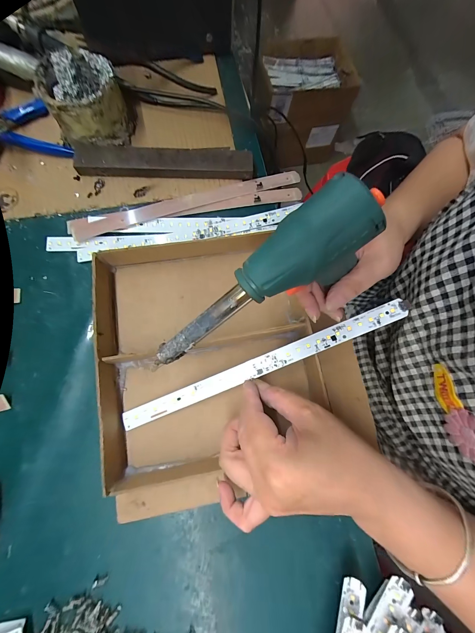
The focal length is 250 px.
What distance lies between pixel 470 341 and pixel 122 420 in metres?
0.297

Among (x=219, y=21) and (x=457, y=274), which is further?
(x=219, y=21)

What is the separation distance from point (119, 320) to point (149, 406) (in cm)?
9.6

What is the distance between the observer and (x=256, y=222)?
291 mm

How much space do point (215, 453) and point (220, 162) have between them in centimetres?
32.3

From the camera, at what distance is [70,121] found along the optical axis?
268 mm

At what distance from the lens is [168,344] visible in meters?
0.181

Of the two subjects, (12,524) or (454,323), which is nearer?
(454,323)

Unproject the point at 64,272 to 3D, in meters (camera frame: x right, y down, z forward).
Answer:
(-0.193, -0.049, 0.280)

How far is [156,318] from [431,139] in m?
1.640

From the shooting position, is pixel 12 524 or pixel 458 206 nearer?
pixel 458 206

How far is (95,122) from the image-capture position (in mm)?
273

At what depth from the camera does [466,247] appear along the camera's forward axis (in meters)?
0.183

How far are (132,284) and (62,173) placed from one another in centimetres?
16.6

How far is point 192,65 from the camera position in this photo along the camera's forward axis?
341 mm

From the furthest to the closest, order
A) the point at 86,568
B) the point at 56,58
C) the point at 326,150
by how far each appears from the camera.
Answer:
the point at 326,150, the point at 56,58, the point at 86,568

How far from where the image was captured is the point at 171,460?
0.238 m

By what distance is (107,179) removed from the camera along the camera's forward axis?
30.3cm

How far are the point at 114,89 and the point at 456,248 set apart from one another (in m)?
0.362

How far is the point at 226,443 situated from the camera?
211 millimetres

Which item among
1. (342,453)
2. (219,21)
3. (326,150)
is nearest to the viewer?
(342,453)

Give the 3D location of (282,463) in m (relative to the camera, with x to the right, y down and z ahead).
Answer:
(0.029, 0.093, 0.160)

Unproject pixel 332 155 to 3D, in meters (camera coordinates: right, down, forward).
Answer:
(0.467, -0.792, 1.230)
